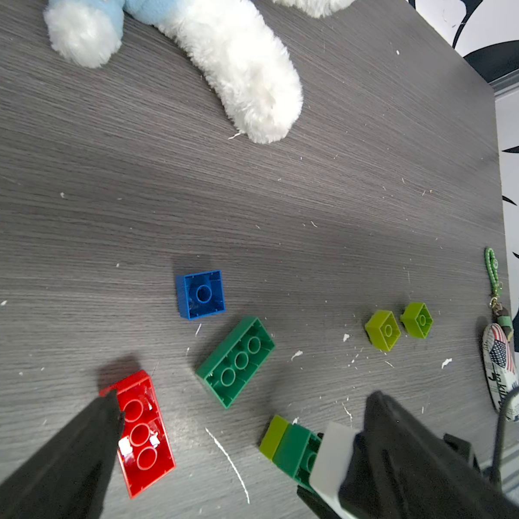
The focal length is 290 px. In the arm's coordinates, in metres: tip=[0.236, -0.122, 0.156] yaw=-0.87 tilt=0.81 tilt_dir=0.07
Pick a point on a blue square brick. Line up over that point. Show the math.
Blue square brick: at (199, 289)
Spot straight below the gripper: (136, 351)
Offset right in the image ≈ 0.043 m
Offset up in the image ≈ 0.043 m
Image right, in the arm's axes = (cos(yaw), sin(yaw)) = (cos(-0.87), sin(-0.87)) = (0.645, -0.764)
Image up, in the arm's axes = (-sin(yaw), cos(yaw)) = (0.764, 0.645)
Move = offset right × image right + offset up × image up = 0.043 × (0.645, -0.764) + 0.043 × (0.764, 0.645) = (0.061, -0.005) m
New position = tip + move = (0.236, -0.122) + (0.061, -0.005) = (0.297, -0.127) m
Length of the move = √(0.061² + (-0.005)²) = 0.061 m
Already lined up (within 0.02 m)? 0.061 ≥ 0.02, so no
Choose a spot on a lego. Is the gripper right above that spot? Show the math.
Lego: at (228, 368)
Spot straight below the gripper: (136, 351)
Offset right in the image ≈ 0.065 m
Offset up in the image ≈ -0.016 m
Image right, in the arm's axes = (cos(yaw), sin(yaw)) = (cos(-0.87), sin(-0.87)) = (0.645, -0.764)
Image up, in the arm's axes = (-sin(yaw), cos(yaw)) = (0.764, 0.645)
Move = offset right × image right + offset up × image up = 0.065 × (0.645, -0.764) + (-0.016) × (0.764, 0.645) = (0.030, -0.060) m
New position = tip + move = (0.236, -0.122) + (0.030, -0.060) = (0.266, -0.182) m
Length of the move = √(0.030² + (-0.060)²) = 0.067 m
Lined up (within 0.02 m)? 0.067 ≥ 0.02, so no
